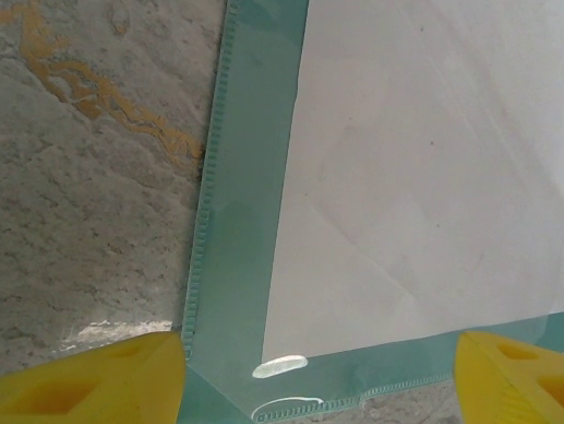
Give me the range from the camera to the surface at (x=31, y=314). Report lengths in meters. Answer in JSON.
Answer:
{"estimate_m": 0.107}
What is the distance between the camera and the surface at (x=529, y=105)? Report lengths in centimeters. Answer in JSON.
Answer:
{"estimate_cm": 17.8}
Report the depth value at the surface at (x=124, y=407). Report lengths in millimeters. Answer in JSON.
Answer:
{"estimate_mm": 71}
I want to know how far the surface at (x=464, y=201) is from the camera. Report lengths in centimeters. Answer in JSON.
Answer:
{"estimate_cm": 17.0}
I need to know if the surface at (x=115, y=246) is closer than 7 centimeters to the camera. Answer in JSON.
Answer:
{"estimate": false}
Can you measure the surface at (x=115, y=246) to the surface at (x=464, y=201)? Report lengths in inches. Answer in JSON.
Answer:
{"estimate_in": 5.2}
